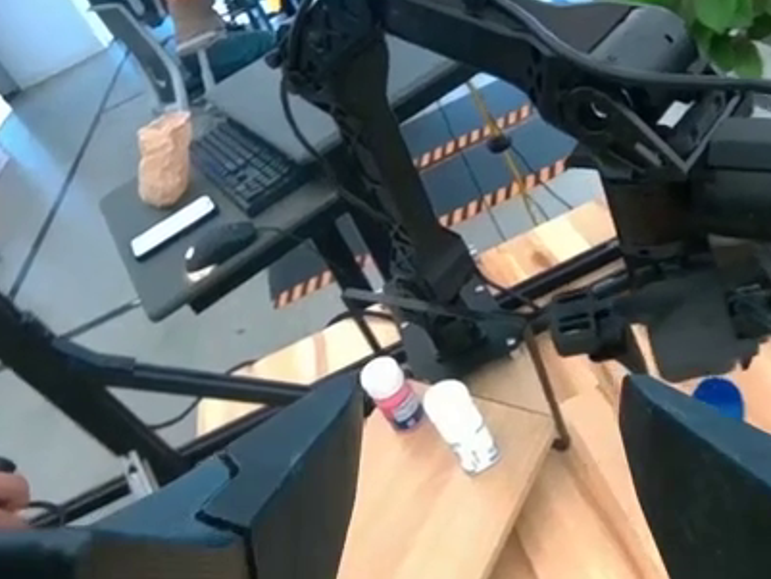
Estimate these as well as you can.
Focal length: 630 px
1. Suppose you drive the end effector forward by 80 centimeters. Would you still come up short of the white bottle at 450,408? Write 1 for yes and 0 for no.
0
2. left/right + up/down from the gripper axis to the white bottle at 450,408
left 0.2 centimeters; down 22.4 centimeters
